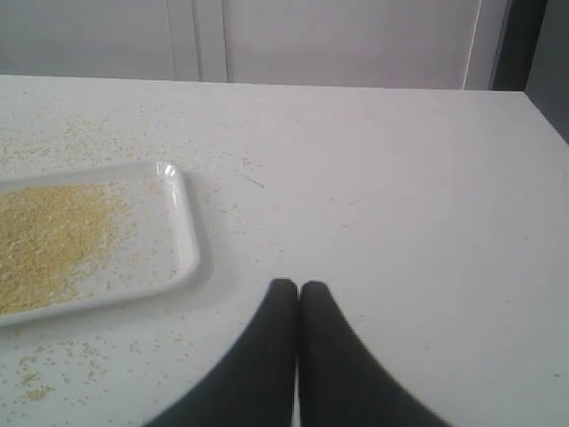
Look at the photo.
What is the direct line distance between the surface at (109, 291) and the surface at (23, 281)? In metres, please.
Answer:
Approximately 0.066 metres.
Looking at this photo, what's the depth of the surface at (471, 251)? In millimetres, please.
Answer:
Approximately 409 millimetres.
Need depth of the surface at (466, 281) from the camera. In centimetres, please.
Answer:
Approximately 38.1 centimetres.
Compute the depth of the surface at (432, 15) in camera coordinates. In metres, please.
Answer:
Approximately 0.975 metres.
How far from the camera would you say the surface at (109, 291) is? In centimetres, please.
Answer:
Approximately 37.4 centimetres.
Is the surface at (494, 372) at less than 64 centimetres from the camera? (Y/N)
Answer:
Y.
